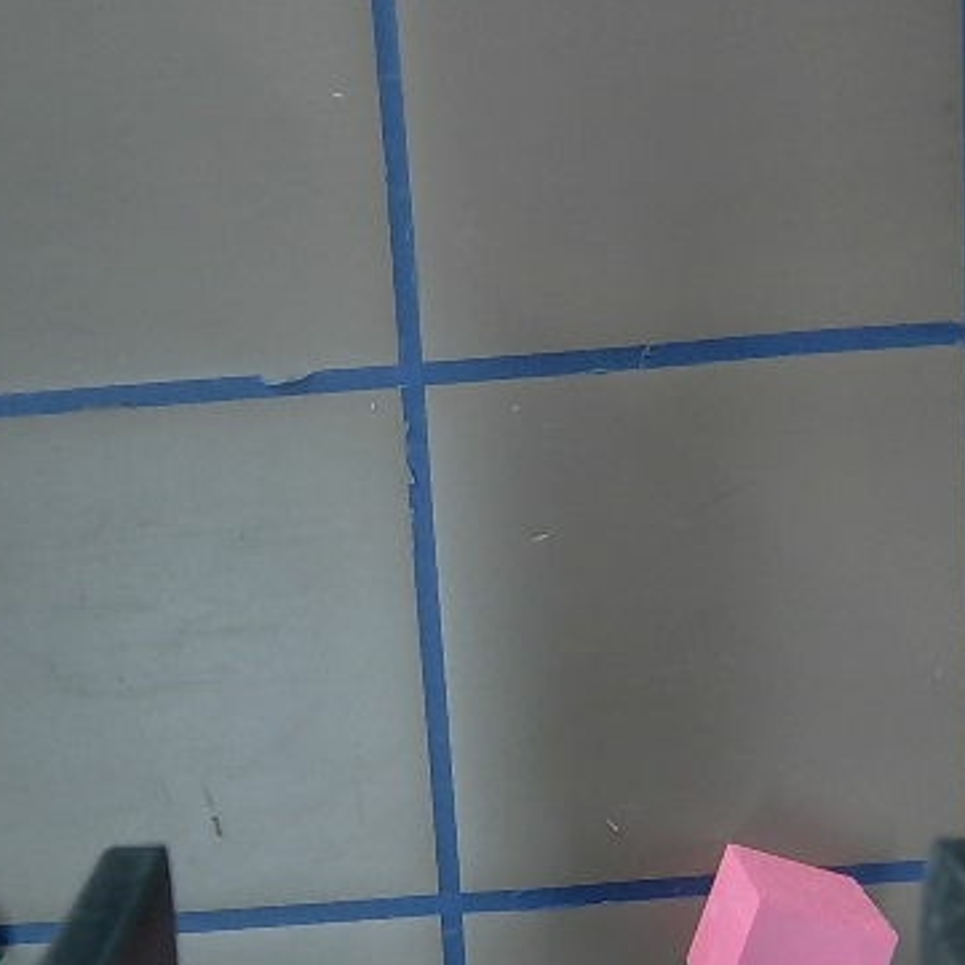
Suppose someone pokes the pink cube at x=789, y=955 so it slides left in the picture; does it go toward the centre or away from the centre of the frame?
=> Toward the centre.
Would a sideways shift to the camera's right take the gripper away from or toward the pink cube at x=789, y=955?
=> Toward.
